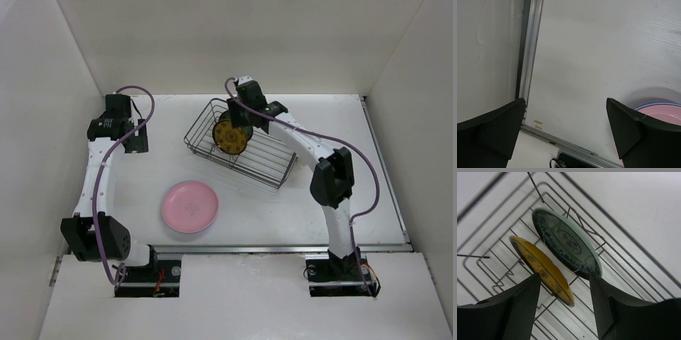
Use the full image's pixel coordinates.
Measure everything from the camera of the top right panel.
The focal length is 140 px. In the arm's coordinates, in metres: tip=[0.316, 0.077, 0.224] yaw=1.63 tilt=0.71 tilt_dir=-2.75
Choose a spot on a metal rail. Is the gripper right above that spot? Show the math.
Metal rail: pixel (529, 59)
Spot straight below the gripper: (591, 74)
Gap right in the image ~ -0.184 m
Gap up in the image ~ 0.036 m
Image right, in the arm's axes = (cos(yaw), sin(yaw)) = (cos(1.63), sin(1.63)) = (-0.059, 0.998)
Image up, in the arm's axes = (-sin(yaw), cos(yaw)) = (-0.998, -0.059)
Move = gap right * image right + gap up * image up = -0.184 * (-0.059, 0.998) + 0.036 * (-0.998, -0.059) = (-0.025, -0.186) m
Target = tip + move = (0.316, 0.077) + (-0.025, -0.186) = (0.291, -0.109) m
Distance to move = sqrt((-0.025)**2 + (-0.186)**2) = 0.188 m
Lined up (within 0.02 m)? 0.188 >= 0.02, so no
